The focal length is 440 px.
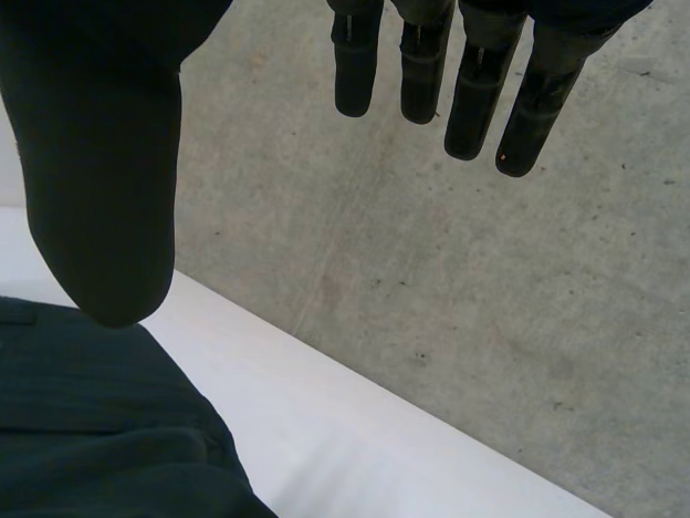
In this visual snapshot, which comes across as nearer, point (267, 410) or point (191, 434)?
point (191, 434)

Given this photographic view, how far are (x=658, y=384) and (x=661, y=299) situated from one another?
11.6 cm

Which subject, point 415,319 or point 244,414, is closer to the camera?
point 244,414

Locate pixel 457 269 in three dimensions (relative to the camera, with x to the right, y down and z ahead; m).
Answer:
(0.170, 0.016, 0.664)

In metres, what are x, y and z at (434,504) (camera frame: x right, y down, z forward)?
(0.096, 0.264, 0.469)

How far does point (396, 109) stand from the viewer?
680mm

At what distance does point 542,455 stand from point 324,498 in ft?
1.278

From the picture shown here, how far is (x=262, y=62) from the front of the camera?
2.458 ft

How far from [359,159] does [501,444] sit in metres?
0.490

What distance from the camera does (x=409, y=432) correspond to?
606mm

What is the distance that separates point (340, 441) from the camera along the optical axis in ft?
1.693

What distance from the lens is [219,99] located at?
2.558ft

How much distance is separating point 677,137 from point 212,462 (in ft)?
2.171

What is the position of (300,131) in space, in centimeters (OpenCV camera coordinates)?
(-7.6, -21.6, 73.3)

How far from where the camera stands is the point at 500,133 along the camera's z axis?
63.2cm

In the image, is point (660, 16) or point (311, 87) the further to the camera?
point (311, 87)

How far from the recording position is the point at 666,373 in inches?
22.95

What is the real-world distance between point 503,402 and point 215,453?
0.465 meters

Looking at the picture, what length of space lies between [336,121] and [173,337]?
0.420 m

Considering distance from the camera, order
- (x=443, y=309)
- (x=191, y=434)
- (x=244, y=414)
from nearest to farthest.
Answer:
(x=191, y=434) < (x=244, y=414) < (x=443, y=309)

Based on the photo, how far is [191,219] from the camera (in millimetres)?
813

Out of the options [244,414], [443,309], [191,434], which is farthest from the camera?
[443,309]

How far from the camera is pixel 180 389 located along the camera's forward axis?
1.179 feet
